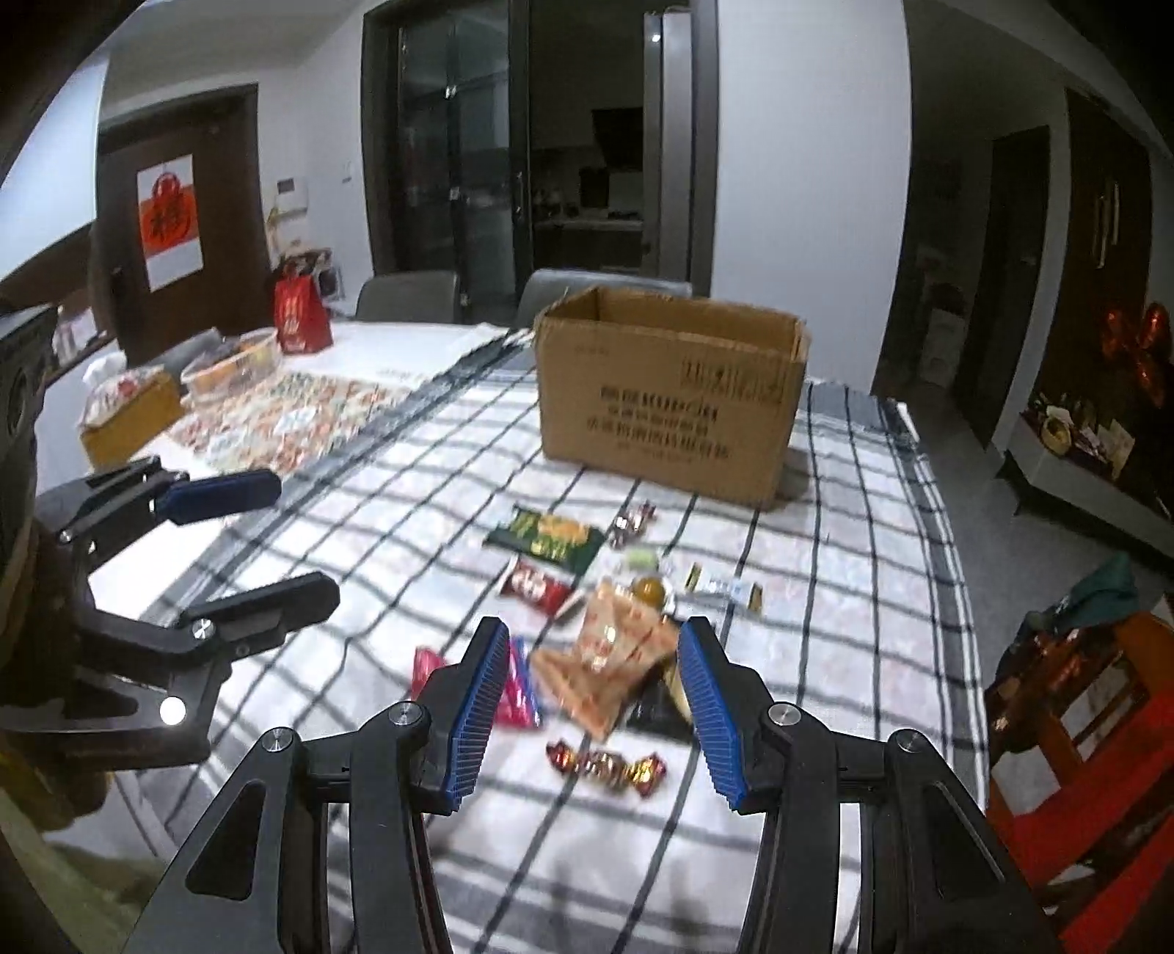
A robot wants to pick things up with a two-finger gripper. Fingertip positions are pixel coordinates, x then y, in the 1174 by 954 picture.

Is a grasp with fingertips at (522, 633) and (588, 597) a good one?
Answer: No

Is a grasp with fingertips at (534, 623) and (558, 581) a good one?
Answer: Yes

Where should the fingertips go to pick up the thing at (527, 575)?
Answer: [[512, 625], [555, 566]]

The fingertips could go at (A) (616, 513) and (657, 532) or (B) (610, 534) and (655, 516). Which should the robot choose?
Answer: A

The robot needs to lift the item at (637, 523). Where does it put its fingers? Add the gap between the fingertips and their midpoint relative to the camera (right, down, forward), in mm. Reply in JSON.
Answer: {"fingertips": [[616, 514], [655, 533]], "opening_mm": 39, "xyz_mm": [35, 15, 382]}

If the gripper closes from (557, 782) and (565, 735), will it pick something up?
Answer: Yes

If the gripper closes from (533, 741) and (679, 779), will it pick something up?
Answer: Yes

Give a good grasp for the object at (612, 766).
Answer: [[538, 751], [672, 779]]

